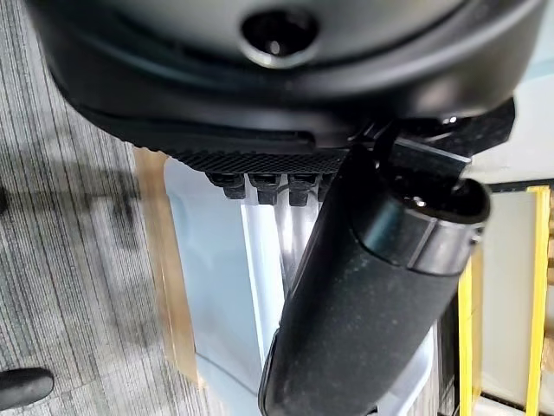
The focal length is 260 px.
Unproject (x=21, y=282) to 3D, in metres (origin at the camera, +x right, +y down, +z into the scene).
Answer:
(-0.451, 0.107, 0.440)

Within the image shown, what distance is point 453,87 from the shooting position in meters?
0.05

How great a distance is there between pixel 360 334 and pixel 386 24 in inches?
2.77

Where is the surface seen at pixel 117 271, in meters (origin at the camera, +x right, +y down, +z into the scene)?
(-0.348, 0.107, 0.536)

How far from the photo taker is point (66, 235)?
1.588 ft

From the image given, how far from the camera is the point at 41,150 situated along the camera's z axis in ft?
1.51

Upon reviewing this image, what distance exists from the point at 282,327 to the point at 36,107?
24.27 inches

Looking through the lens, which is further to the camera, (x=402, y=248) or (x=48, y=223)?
(x=48, y=223)

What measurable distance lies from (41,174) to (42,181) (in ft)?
0.04

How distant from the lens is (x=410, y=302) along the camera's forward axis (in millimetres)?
66

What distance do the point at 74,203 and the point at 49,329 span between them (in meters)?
0.23

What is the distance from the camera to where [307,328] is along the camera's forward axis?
0.08 metres

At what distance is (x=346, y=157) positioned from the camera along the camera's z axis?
6.9cm

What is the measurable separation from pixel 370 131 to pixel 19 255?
61.0 cm

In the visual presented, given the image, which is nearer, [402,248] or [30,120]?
[402,248]

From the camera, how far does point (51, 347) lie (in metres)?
0.47

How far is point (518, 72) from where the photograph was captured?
50 millimetres

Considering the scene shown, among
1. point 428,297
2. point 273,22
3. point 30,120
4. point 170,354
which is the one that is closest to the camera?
point 273,22

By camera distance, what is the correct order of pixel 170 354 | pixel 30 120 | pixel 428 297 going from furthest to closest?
pixel 170 354
pixel 30 120
pixel 428 297

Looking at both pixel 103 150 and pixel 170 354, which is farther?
pixel 170 354

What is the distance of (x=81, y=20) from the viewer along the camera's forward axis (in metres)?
0.04

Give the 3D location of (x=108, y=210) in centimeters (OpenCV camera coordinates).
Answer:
(-36.2, -1.7, 53.0)
